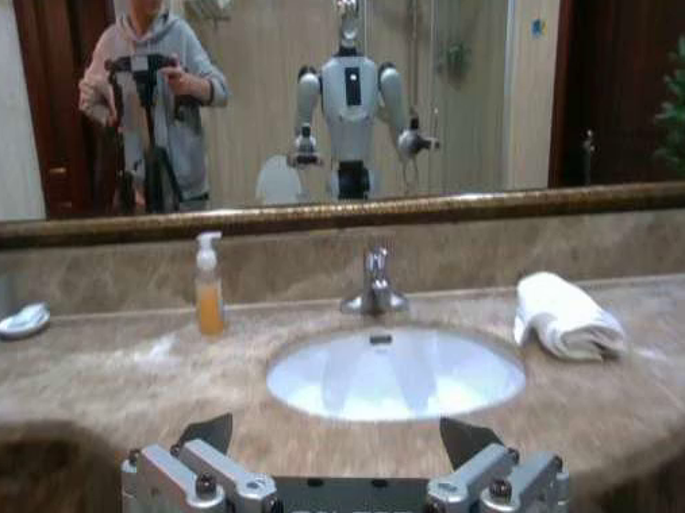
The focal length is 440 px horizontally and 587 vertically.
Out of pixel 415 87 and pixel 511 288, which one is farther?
pixel 415 87

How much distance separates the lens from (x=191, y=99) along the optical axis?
1.74 m

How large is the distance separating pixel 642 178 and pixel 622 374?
4.281 ft

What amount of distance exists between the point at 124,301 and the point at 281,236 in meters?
0.38

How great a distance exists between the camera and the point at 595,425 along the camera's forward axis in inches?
22.68

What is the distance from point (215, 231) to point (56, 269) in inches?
14.54

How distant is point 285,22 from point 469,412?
9.300 ft

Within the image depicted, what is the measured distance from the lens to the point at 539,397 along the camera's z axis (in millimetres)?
638

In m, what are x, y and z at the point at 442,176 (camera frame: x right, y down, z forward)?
(0.728, -0.442, 3.277)

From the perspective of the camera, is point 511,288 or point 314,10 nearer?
point 511,288

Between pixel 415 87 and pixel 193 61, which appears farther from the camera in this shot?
pixel 415 87

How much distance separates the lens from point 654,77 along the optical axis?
163.7 cm

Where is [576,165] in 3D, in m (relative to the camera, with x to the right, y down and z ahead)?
(1.060, -0.310, 2.061)

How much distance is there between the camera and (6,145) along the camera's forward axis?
1.28 m

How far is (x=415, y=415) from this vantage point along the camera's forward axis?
24.48 inches

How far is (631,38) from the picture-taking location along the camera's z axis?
1749 millimetres

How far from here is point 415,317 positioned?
92.1 cm
